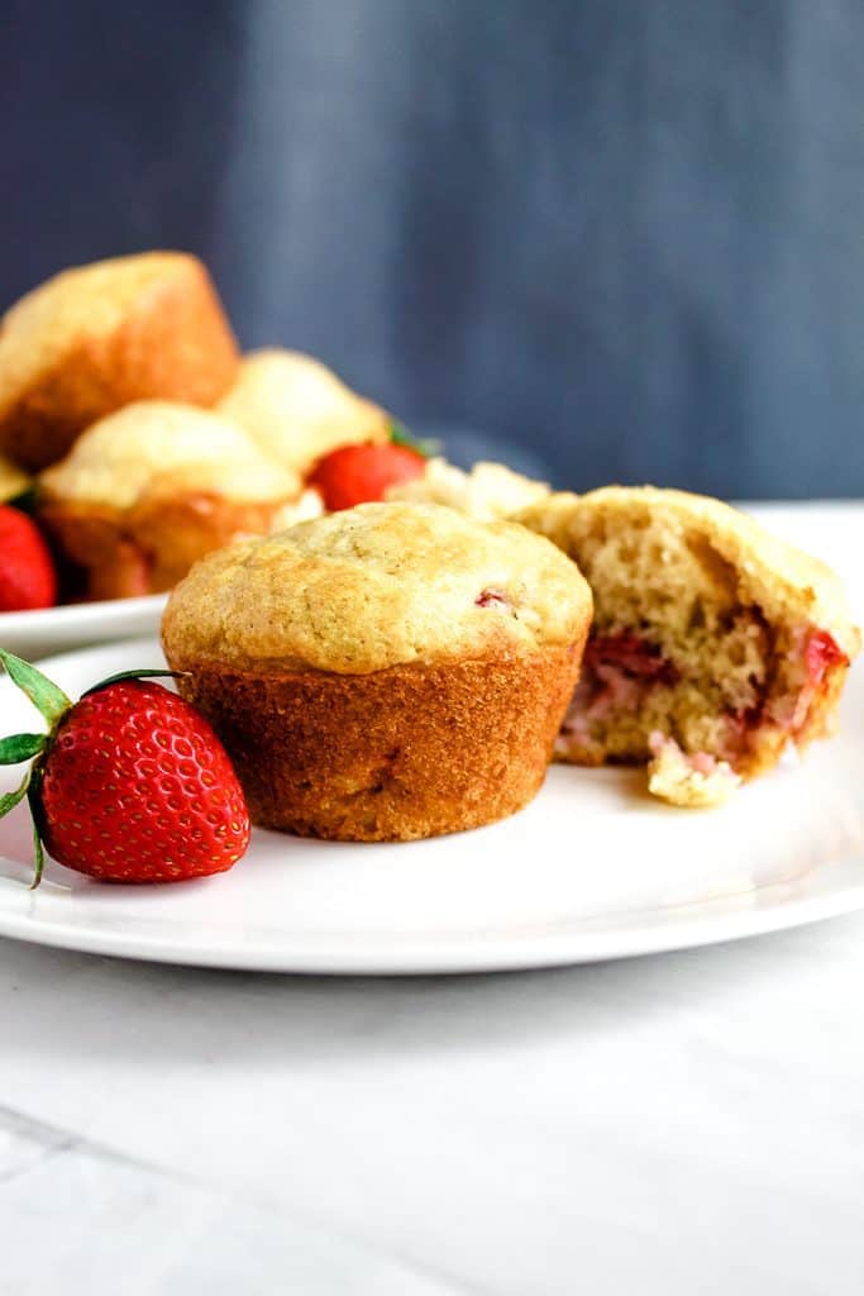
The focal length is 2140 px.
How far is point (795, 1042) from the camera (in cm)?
30.2
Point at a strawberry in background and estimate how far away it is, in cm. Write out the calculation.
Position in the image: (370, 470)
Edges: (316, 489), (434, 443)
Apparent size = sqrt((434 - 316)^2 + (489 - 443)^2) = 127 px
Physical size: about 3.1 cm
Depth = focal length * physical size / apparent size = 2140 * 3.1 / 127 = 52.2 cm
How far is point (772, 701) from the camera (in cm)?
39.8
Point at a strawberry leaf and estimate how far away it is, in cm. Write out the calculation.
Position in the image: (37, 823)
Edges: (36, 887), (37, 761)
Apparent size = sqrt((37 - 36)^2 + (887 - 761)^2) = 126 px
Physical size: about 2.0 cm
Depth = focal length * physical size / apparent size = 2140 * 2.0 / 126 = 34.0 cm
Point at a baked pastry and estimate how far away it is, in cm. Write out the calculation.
Position in the image: (383, 666)
Edges: (173, 666), (578, 662)
Apparent size = sqrt((578 - 173)^2 + (666 - 662)^2) = 405 px
Physical size: about 6.9 cm
Depth = focal length * physical size / apparent size = 2140 * 6.9 / 405 = 36.5 cm
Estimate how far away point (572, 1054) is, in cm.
30.0
